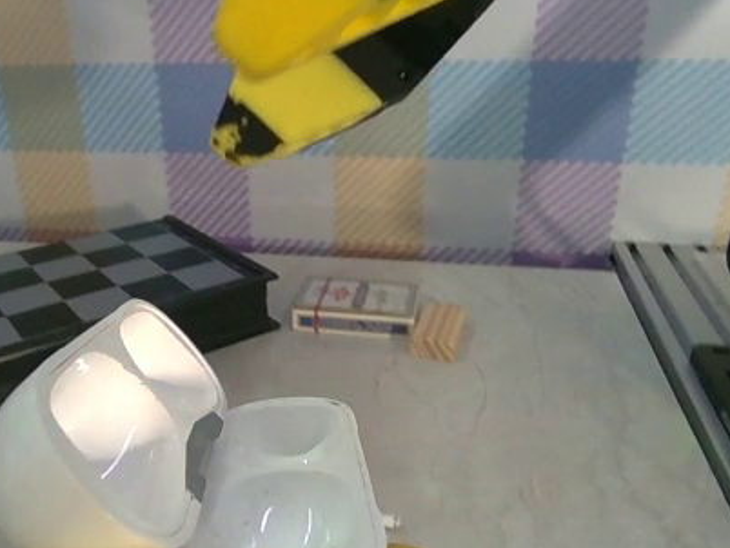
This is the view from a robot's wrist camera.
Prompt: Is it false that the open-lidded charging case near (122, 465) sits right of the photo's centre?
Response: Yes

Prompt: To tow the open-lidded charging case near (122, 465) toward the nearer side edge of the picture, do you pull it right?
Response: No

